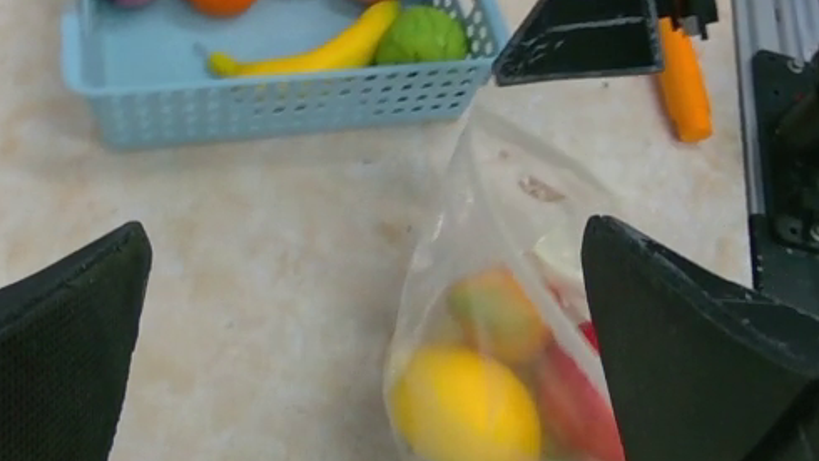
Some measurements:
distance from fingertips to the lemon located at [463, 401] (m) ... 0.234
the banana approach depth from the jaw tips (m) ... 0.325
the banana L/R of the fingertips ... left
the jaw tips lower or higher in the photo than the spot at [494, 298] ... higher
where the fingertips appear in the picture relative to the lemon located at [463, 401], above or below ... above
